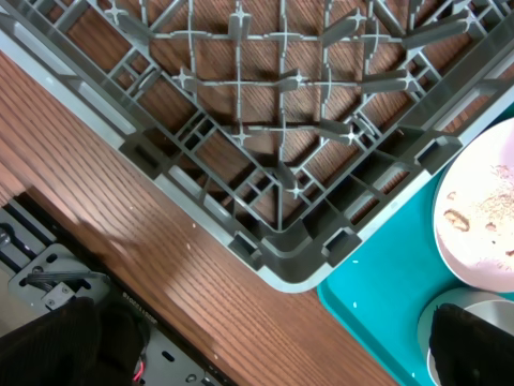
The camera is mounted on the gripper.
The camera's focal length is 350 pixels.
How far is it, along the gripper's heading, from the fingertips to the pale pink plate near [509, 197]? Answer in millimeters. 247
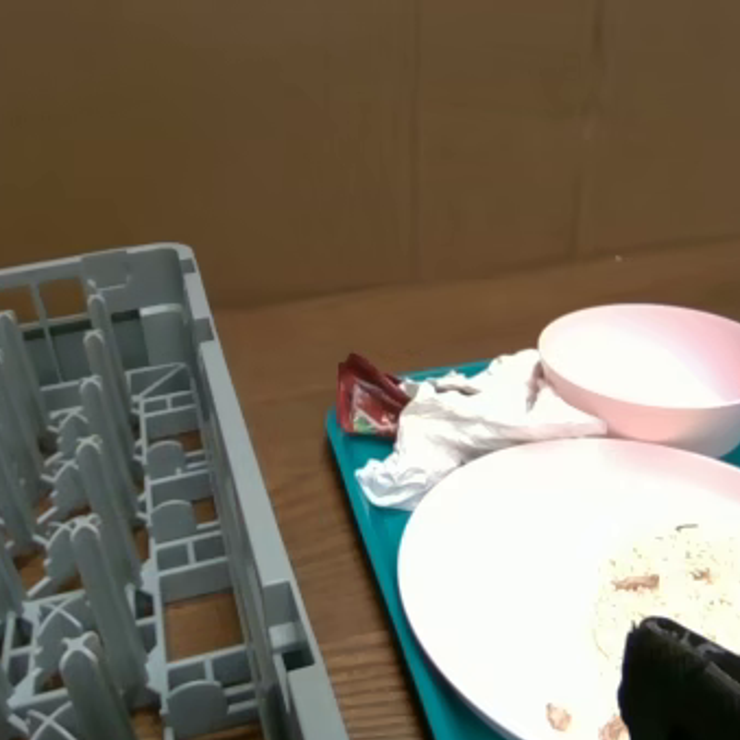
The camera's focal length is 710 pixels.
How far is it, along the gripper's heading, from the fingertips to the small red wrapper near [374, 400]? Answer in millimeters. 294
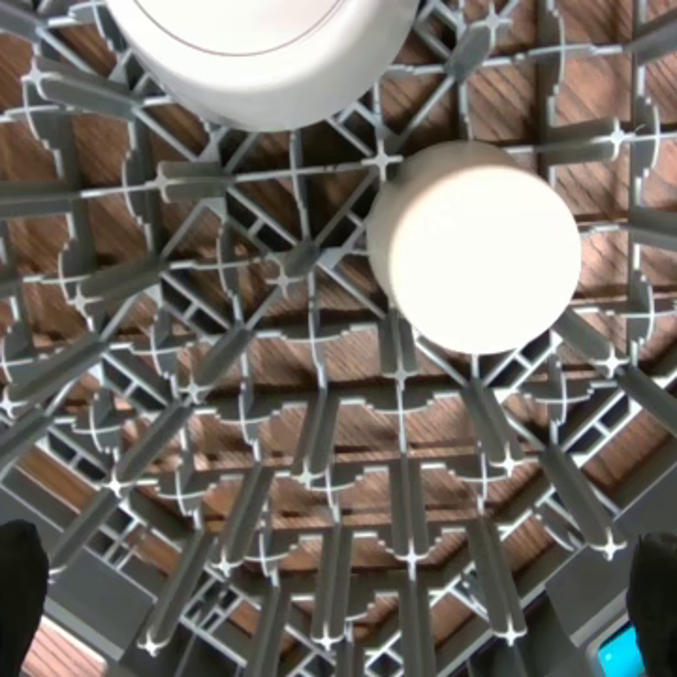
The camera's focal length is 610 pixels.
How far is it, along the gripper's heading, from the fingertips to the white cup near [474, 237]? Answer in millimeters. 102
